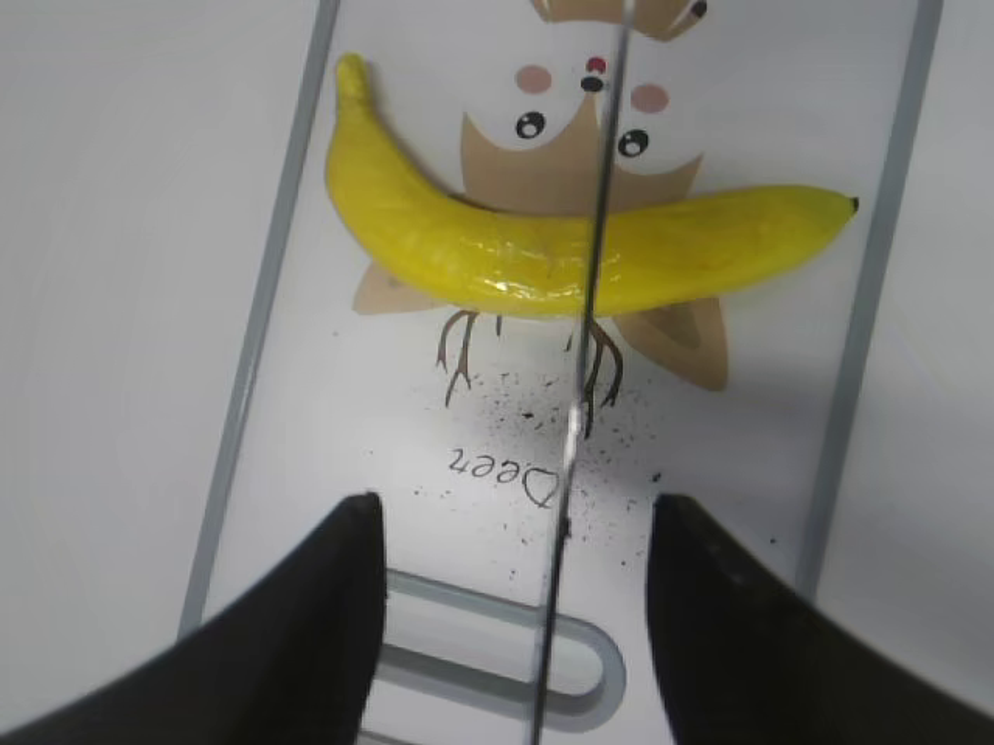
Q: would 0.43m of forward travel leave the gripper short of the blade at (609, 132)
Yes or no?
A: no
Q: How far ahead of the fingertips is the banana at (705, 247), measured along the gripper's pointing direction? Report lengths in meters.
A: ~0.137m
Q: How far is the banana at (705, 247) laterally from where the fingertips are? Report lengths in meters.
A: right 0.062m
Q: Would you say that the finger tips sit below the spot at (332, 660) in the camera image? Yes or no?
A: no
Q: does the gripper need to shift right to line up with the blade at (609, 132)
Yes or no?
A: yes
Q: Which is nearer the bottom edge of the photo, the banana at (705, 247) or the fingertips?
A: the fingertips
